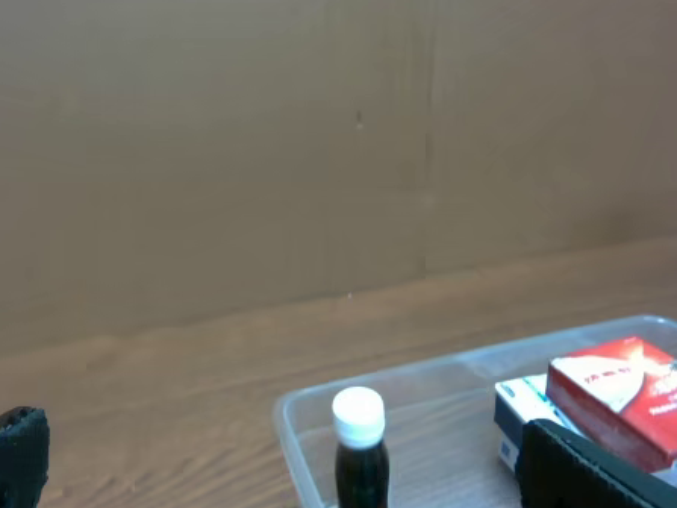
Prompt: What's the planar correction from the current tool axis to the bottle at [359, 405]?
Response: Go 1.8 inches right and 5.0 inches down.

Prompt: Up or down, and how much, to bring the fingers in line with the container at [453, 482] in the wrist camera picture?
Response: 9.4 inches down in the wrist view.

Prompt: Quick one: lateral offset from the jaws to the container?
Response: Probably 5.1 inches right.

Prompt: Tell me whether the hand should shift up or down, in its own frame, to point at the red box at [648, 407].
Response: Move down.

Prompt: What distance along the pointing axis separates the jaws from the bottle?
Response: 5.8 inches.

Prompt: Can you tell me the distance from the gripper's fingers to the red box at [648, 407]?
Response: Approximately 11.5 inches.

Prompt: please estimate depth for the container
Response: Approximately 14.6 inches.

